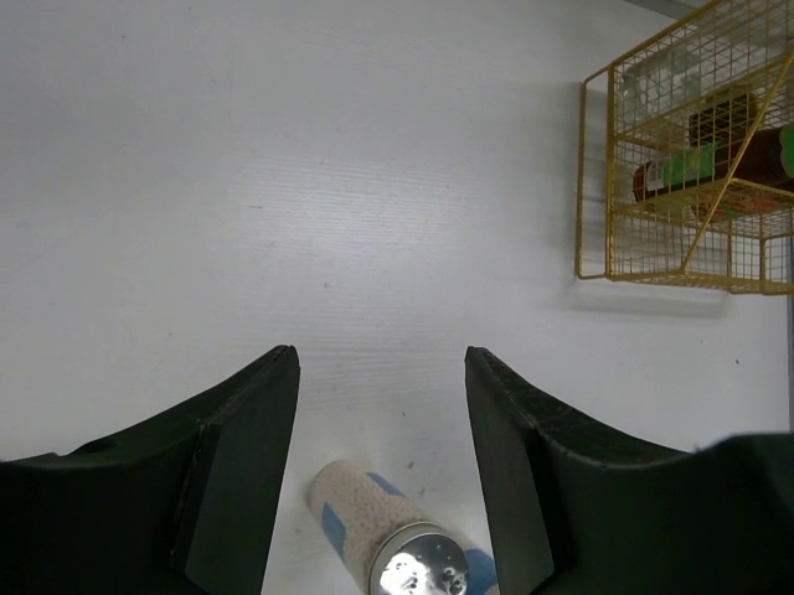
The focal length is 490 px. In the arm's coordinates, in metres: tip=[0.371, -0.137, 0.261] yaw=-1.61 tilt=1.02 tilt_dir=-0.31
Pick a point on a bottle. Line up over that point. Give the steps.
Bottle: pixel (767, 161)
Where the gripper would land: (265, 347)
Error right in the image ≈ 0.366 m
Error up in the image ≈ 0.147 m
Image right, in the arm's axes = (cos(yaw), sin(yaw)) = (cos(-1.61), sin(-1.61)) = (-0.039, -0.999)
Image up, in the arm's axes = (-sin(yaw), cos(yaw)) = (0.999, -0.039)
Move = error right × image right + error up × image up = 0.366 × (-0.039, -0.999) + 0.147 × (0.999, -0.039) = (0.133, -0.371) m
Goal = tip + move = (0.371, -0.137) + (0.133, -0.371) = (0.504, -0.508) m
Distance to move = √(0.133² + (-0.371)²) = 0.394 m
Lined up already (within 0.02 m)? 0.394 ≥ 0.02, so no
